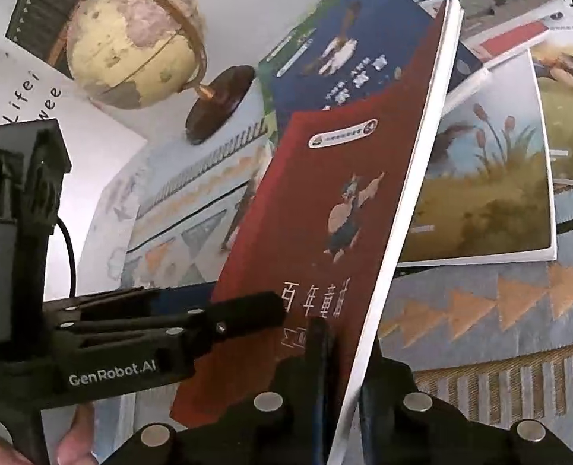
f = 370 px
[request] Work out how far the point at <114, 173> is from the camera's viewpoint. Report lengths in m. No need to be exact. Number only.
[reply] 1.83
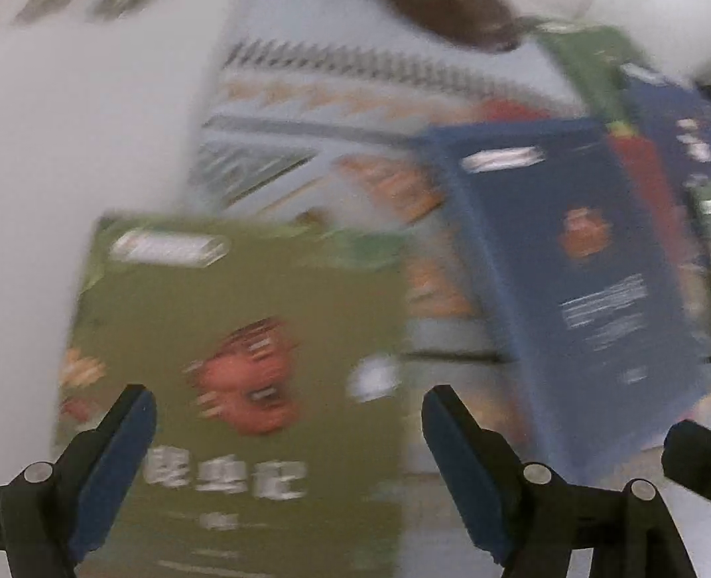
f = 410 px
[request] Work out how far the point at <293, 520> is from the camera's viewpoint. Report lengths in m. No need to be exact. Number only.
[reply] 0.16
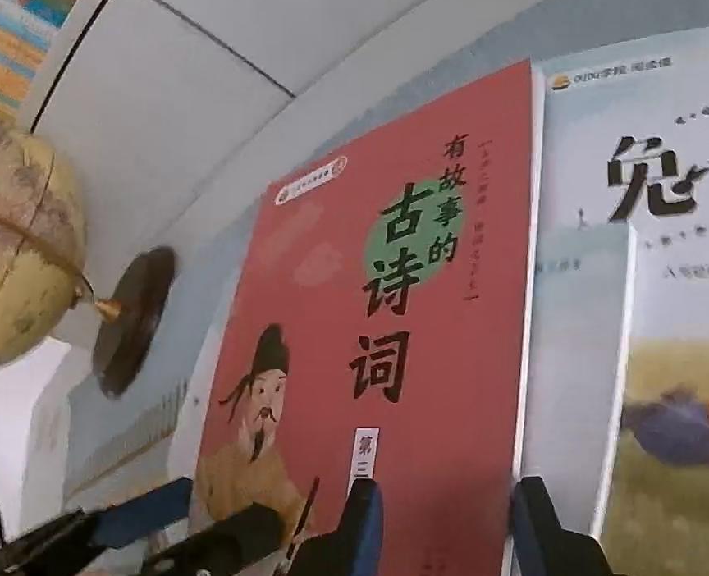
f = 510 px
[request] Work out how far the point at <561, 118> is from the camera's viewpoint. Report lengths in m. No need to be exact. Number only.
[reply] 0.17
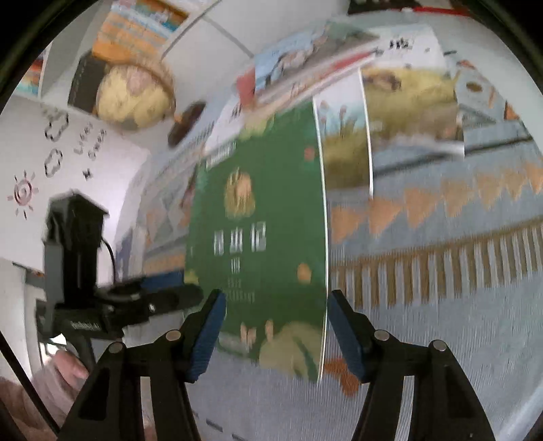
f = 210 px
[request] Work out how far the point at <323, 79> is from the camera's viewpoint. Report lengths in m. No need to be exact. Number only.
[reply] 0.16
